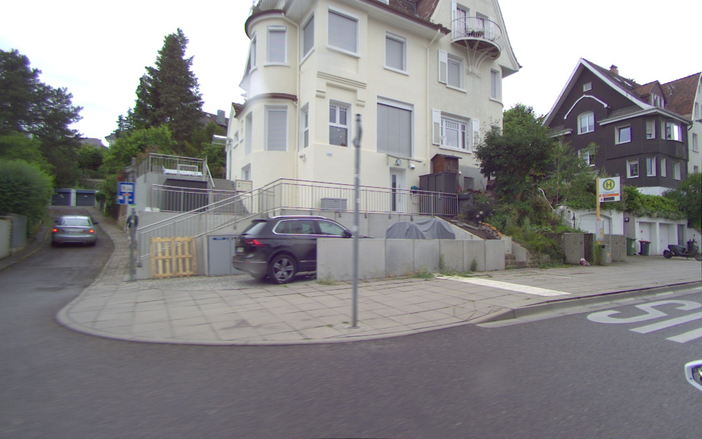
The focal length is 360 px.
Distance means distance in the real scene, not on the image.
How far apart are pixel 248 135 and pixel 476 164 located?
38.8 feet

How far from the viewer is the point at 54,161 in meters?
37.1

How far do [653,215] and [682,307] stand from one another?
23423 mm

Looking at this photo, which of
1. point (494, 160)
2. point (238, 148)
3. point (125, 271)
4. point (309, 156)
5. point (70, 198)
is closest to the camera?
point (125, 271)

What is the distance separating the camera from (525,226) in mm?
14347

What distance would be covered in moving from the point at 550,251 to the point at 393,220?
20.8 ft

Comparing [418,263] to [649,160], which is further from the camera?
[649,160]

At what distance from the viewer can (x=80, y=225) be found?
17.4 metres

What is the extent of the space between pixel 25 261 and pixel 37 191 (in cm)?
388

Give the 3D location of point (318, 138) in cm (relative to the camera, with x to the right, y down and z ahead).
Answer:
(-142, -327, 1467)

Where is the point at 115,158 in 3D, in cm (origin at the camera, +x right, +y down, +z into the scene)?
(-1691, -435, 2558)

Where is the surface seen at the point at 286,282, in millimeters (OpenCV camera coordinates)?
(-1566, 1362, 8432)

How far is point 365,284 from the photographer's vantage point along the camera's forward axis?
8.16 meters

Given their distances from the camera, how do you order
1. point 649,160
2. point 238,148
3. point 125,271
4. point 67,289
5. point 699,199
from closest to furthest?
point 67,289, point 125,271, point 238,148, point 699,199, point 649,160

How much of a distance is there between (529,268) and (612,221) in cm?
1507

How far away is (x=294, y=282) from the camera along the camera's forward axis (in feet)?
27.9

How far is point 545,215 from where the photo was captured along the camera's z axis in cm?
1686

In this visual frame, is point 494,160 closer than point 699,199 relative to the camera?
Yes

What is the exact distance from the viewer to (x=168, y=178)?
51.0 ft

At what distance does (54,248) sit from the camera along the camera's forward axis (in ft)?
53.6

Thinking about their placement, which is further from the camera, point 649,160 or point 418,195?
point 649,160

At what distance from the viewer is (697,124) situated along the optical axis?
1388 inches

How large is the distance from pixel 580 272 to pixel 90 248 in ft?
66.1
